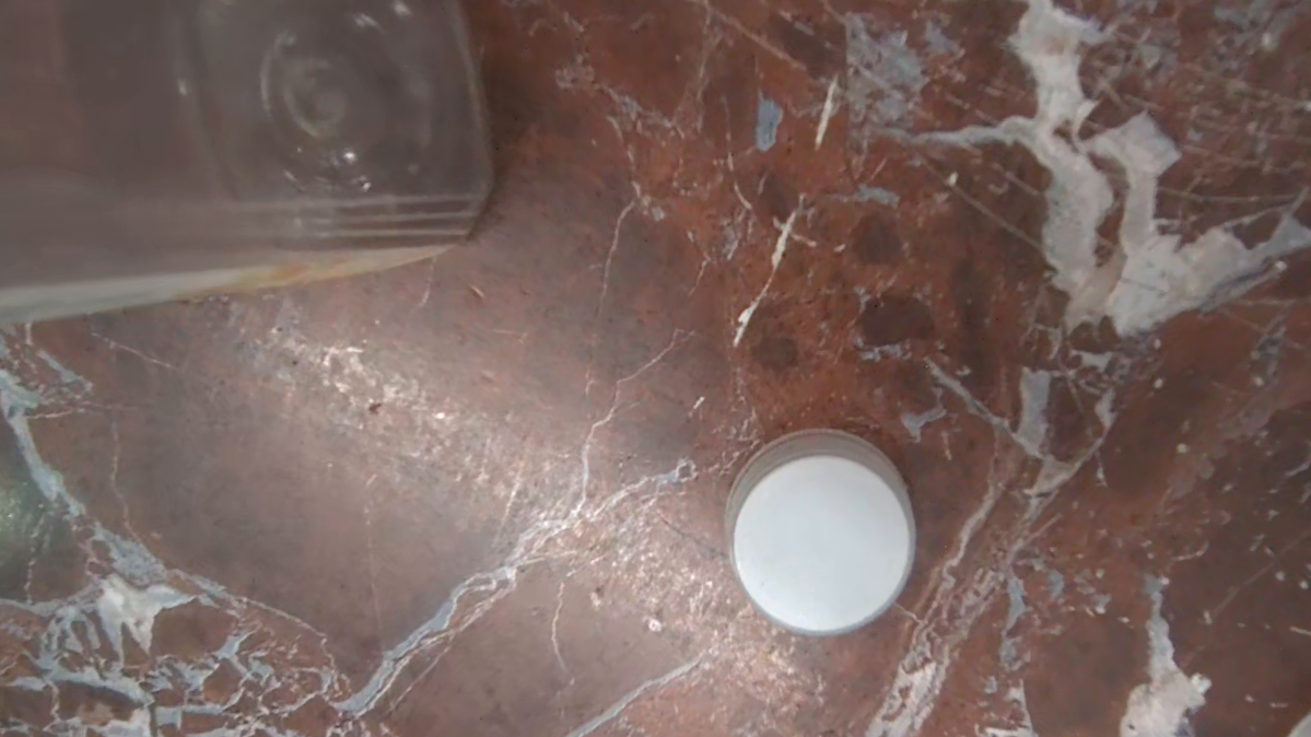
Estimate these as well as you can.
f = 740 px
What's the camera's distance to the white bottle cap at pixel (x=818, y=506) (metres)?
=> The z-distance from the camera to the white bottle cap at pixel (x=818, y=506) is 0.153 m.
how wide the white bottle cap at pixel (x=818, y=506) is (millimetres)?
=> The span of the white bottle cap at pixel (x=818, y=506) from edge to edge is 39 mm.
